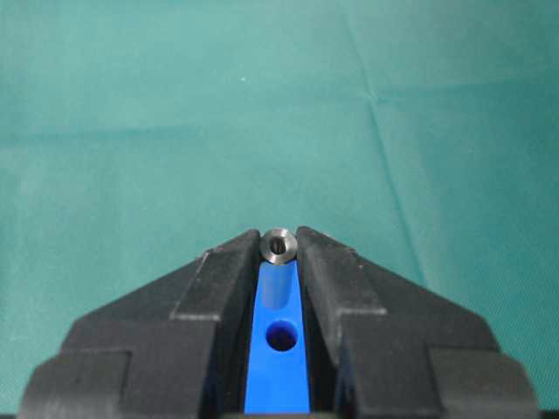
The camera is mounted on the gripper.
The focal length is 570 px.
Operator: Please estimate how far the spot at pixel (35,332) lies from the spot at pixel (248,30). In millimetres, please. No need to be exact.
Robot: The estimated distance from the spot at pixel (248,30) to the spot at pixel (35,332) is 224 mm.
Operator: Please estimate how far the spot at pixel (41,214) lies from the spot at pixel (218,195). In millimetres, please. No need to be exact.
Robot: The estimated distance from the spot at pixel (218,195) to the spot at pixel (41,214) is 96 mm.
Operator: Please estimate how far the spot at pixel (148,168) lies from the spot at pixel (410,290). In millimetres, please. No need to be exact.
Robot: The estimated distance from the spot at pixel (410,290) to the spot at pixel (148,168) is 245 mm.
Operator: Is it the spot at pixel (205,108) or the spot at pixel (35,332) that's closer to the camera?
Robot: Between the spot at pixel (35,332) and the spot at pixel (205,108), the nearer to the camera turns out to be the spot at pixel (35,332).
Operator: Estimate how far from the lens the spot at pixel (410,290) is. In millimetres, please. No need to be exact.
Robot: From the lens, the spot at pixel (410,290) is about 98 mm away.
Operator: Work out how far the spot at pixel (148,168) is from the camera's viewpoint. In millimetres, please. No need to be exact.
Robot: The spot at pixel (148,168) is at a depth of 320 mm.
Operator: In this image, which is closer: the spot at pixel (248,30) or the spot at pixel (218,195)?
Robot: The spot at pixel (248,30) and the spot at pixel (218,195) differ in depth, and the closer of them is the spot at pixel (218,195).
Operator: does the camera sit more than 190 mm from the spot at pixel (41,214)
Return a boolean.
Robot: True
